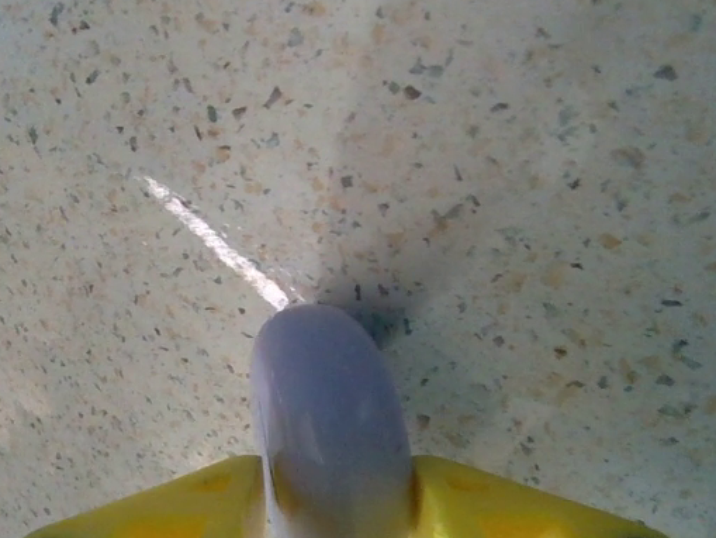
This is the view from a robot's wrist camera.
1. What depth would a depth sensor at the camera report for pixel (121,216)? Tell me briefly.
About 13.4 centimeters from the camera.
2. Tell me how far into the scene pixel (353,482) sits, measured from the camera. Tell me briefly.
Approximately 8.0 centimeters.
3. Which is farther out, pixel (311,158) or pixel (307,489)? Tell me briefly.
Pixel (311,158), it's more distant.
